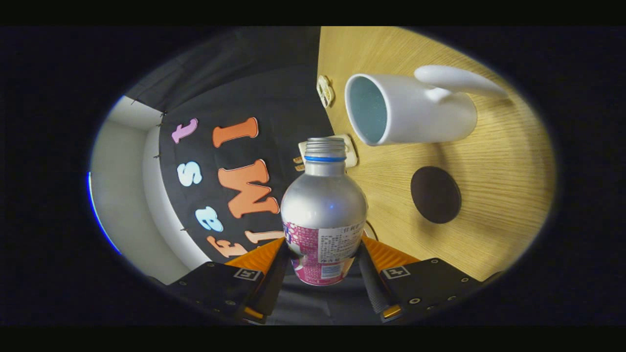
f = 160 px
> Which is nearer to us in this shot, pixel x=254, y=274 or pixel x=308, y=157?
pixel x=254, y=274
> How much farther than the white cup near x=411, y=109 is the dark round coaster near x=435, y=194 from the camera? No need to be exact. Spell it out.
eight centimetres
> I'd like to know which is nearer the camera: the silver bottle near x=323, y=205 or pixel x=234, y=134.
the silver bottle near x=323, y=205
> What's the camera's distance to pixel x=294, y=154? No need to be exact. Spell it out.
seventy-nine centimetres
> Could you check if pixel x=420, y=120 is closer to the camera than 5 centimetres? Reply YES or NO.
NO
